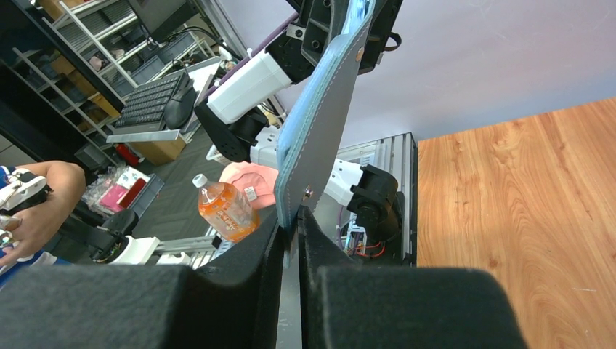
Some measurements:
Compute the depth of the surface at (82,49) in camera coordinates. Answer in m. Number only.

3.61

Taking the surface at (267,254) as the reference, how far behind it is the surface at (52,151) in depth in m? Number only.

3.32

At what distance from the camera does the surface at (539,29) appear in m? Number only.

0.57

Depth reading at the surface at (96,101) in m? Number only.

4.06

